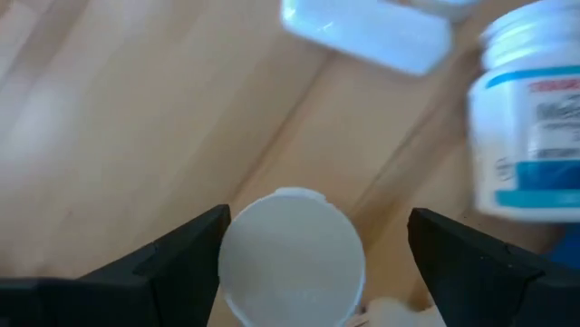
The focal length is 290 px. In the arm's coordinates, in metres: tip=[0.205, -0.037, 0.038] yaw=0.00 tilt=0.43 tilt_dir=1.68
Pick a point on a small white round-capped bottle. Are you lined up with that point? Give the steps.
Small white round-capped bottle: pixel (290, 257)
Spot straight below the gripper: (319, 217)
Gap right in the image: about -0.010 m
Gap up in the image: about -0.010 m
Image right, in the arm's axes = (cos(yaw), sin(yaw)) = (cos(0.00), sin(0.00)) = (1.000, 0.000)
Image up, in the arm's axes = (-sin(yaw), cos(yaw)) = (0.000, 1.000)
Move = gap right * image right + gap up * image up = -0.010 * (1.000, 0.000) + (-0.010) * (0.000, 1.000) = (-0.010, -0.010) m
Goal = tip + move = (0.205, -0.037) + (-0.010, -0.010) = (0.195, -0.047) m
Length of the move = sqrt((-0.010)^2 + (-0.010)^2) = 0.014 m
Lined up (within 0.02 m)? 0.014 < 0.02, so yes
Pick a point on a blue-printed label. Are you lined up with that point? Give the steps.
Blue-printed label: pixel (528, 108)
Spot straight below the gripper: (319, 217)
Gap right in the image: about 0.078 m
Gap up in the image: about 0.039 m
Image right, in the arm's axes = (cos(yaw), sin(yaw)) = (cos(0.00), sin(0.00)) = (1.000, 0.000)
Image up, in the arm's axes = (-sin(yaw), cos(yaw)) = (0.000, 1.000)
Move = gap right * image right + gap up * image up = 0.078 * (1.000, 0.000) + 0.039 * (0.000, 1.000) = (0.078, 0.039) m
Goal = tip + move = (0.205, -0.037) + (0.078, 0.039) = (0.283, 0.002) m
Length of the move = sqrt(0.078^2 + 0.039^2) = 0.087 m
Lined up (within 0.02 m)? 0.087 >= 0.02, so no
